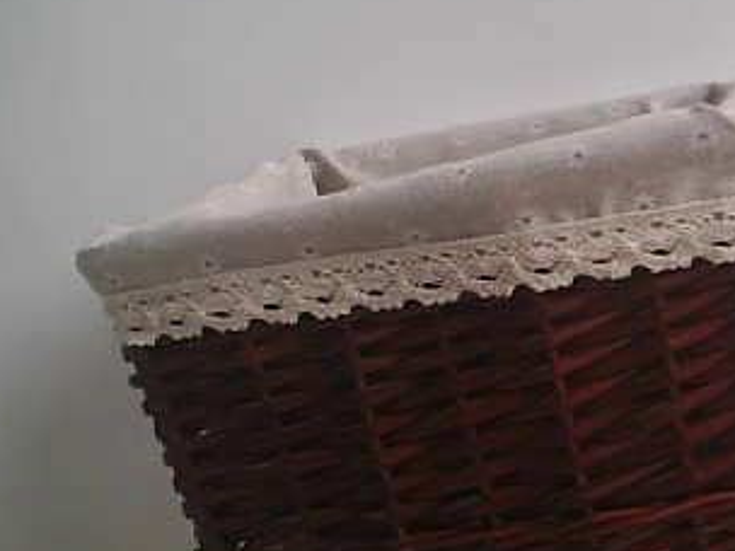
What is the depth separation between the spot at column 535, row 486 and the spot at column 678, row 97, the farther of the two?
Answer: 6.6 inches
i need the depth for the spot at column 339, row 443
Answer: 20.7 inches
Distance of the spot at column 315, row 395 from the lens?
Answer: 20.6 inches
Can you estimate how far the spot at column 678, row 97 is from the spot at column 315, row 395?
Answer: 11.4 inches
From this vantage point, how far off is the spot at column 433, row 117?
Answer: 28.4 inches
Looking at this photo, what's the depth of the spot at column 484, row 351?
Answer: 19.4 inches
